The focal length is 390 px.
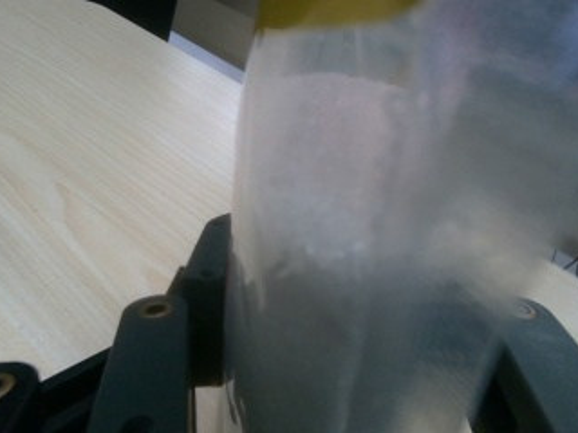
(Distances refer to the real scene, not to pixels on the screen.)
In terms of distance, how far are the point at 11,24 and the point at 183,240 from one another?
401 mm

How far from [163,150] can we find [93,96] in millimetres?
106

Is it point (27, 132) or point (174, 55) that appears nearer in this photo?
point (27, 132)

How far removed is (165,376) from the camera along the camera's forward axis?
5.3 cm

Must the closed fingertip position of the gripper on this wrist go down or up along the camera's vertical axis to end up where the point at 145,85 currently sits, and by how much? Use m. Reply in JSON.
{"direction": "up", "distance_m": 0.149}

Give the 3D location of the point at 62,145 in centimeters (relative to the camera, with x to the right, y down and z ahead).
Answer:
(-16.2, -5.1, 27.3)

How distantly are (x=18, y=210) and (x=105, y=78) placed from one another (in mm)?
244

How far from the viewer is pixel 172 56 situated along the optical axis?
0.54 m

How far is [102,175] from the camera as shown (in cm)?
25.8

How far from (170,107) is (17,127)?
15.1 cm

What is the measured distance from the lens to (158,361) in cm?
5.6

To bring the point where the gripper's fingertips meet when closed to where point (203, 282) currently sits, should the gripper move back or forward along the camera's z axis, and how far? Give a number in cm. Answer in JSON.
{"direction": "back", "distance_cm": 3.7}

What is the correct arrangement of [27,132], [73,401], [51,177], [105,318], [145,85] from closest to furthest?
1. [73,401]
2. [105,318]
3. [51,177]
4. [27,132]
5. [145,85]

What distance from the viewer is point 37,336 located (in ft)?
0.50

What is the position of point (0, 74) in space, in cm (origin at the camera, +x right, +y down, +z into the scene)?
(-25.0, -12.3, 32.9)

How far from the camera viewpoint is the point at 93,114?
0.33 meters

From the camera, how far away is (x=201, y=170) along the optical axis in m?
0.31

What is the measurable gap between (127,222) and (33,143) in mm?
103

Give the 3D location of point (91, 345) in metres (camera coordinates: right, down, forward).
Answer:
(-0.081, 0.053, 0.157)

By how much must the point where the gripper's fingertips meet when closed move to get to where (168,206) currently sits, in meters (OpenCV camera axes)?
(-0.084, -0.013, 0.142)

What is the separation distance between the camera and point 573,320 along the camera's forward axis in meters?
0.32

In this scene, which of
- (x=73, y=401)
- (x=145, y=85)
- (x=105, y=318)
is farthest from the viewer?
(x=145, y=85)

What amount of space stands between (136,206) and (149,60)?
32.8cm

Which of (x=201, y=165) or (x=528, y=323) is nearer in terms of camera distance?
(x=528, y=323)

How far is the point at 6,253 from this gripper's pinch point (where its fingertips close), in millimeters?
154

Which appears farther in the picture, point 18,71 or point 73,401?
point 18,71

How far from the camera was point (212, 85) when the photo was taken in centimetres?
49.3
